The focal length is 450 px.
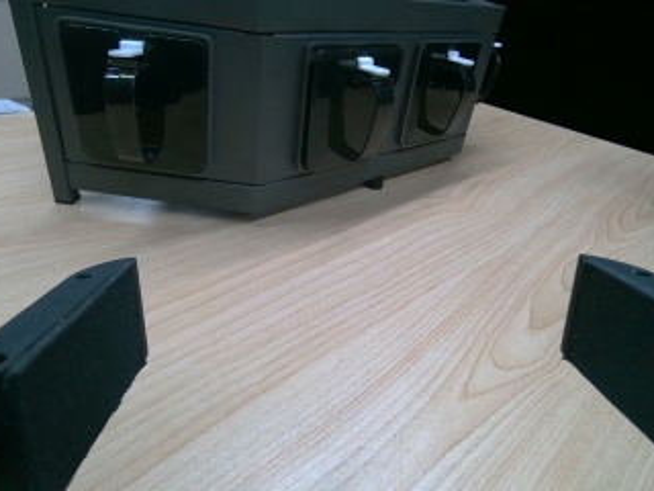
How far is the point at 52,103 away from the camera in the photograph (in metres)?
0.29

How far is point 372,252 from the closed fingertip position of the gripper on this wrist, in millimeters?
218

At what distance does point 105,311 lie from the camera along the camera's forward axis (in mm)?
79

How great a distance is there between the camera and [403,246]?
343 millimetres

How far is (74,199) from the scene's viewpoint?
0.33 metres

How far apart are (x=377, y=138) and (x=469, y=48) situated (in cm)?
14.1

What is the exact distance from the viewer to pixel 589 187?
0.49 meters

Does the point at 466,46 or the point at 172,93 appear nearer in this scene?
the point at 172,93

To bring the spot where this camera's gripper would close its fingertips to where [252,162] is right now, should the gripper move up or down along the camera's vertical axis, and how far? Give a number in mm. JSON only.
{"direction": "up", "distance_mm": 66}

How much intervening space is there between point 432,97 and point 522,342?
9.15 inches

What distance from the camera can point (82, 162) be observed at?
310mm

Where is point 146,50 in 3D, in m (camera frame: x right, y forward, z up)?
(-0.109, 0.261, 0.117)

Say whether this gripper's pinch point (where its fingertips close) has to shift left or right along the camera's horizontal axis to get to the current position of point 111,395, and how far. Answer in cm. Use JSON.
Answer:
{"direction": "left", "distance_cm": 4.5}

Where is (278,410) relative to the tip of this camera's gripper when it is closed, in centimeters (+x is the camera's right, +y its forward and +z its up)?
(-2.7, 9.0, -6.8)

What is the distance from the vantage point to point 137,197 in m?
0.33

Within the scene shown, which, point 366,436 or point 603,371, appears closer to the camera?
point 603,371

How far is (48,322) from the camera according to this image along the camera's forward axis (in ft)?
0.22

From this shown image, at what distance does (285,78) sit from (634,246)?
0.33 meters

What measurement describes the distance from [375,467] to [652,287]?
140 millimetres

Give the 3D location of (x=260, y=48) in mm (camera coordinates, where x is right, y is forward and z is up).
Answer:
(-41, 270, 121)

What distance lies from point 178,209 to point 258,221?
0.06 metres

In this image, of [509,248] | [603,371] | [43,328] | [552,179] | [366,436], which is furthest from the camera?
[552,179]

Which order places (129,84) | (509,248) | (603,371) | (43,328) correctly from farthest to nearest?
1. (509,248)
2. (129,84)
3. (603,371)
4. (43,328)

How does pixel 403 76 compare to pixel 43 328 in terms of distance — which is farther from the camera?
pixel 403 76

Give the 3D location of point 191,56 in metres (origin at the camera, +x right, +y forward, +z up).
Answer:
(-0.084, 0.269, 0.117)

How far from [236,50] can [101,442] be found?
0.23 m

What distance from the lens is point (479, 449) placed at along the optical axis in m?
0.20
